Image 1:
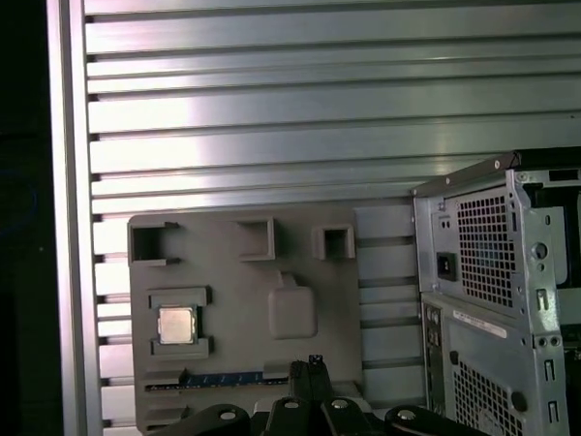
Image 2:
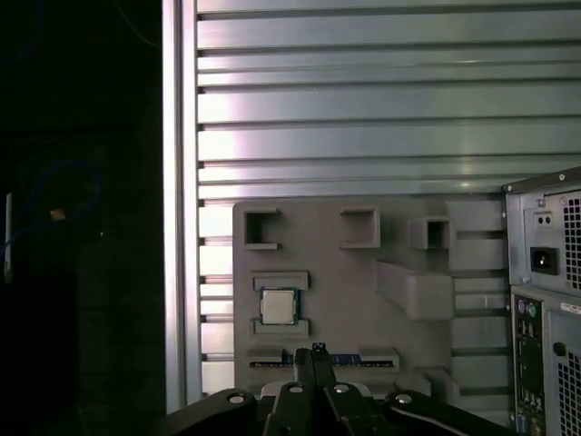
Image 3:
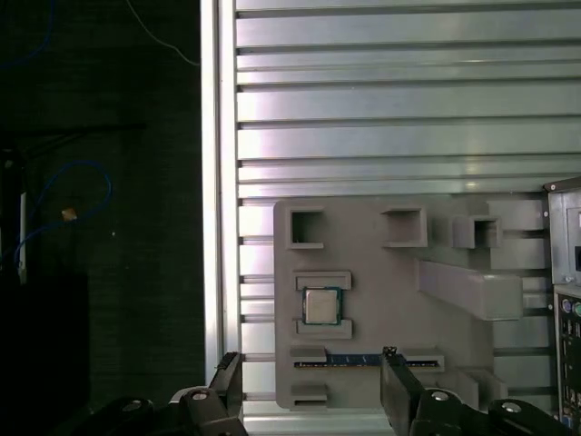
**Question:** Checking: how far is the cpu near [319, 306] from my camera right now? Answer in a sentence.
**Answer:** The cpu near [319, 306] sits about 34.6 cm away.

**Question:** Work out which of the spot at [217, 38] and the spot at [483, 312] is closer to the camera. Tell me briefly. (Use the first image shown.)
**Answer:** Should be the spot at [483, 312].

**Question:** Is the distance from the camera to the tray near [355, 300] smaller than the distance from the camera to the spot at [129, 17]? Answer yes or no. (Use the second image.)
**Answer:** yes

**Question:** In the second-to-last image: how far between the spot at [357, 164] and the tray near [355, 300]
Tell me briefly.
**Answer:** roughly 13.9 cm

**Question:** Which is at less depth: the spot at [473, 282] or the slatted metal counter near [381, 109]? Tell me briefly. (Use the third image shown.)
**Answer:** Looks like the spot at [473, 282].

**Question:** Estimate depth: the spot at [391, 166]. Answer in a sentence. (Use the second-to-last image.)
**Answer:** It's 37.2 cm away.

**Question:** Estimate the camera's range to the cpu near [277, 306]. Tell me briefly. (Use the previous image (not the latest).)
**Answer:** 34.9 cm from the camera.

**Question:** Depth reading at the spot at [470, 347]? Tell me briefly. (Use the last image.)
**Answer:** Estimated at 35.7 cm.

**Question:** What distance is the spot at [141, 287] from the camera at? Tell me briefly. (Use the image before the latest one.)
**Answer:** Estimated at 122.4 cm.

